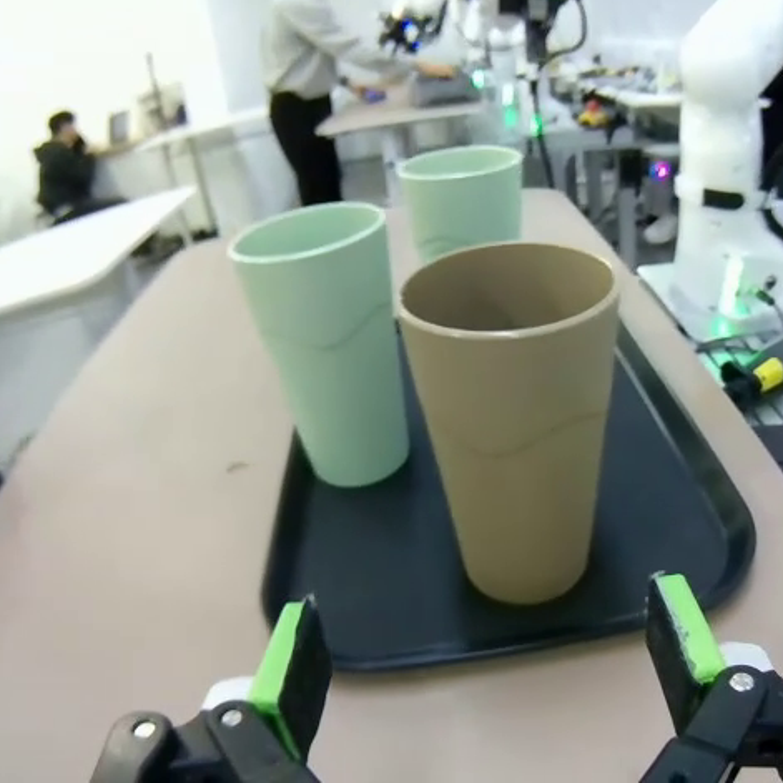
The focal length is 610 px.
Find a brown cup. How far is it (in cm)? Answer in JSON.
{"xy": [511, 436], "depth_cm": 21.8}
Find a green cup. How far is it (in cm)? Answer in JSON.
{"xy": [328, 341], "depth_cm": 31.2}
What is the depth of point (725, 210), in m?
0.70
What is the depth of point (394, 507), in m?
0.36
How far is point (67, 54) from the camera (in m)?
3.23
